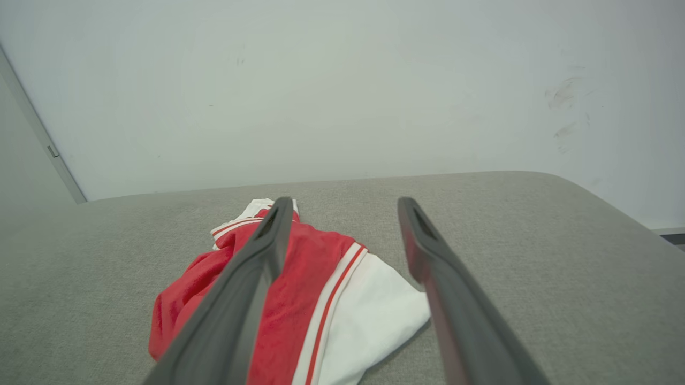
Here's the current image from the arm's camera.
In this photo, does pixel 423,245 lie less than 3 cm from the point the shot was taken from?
no
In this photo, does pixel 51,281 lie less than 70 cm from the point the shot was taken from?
yes
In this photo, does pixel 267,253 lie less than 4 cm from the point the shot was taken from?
no
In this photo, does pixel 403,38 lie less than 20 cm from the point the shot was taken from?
no
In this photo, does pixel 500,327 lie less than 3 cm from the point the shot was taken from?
no
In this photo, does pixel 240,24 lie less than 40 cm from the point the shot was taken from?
no
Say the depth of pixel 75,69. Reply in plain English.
That's 66 cm.
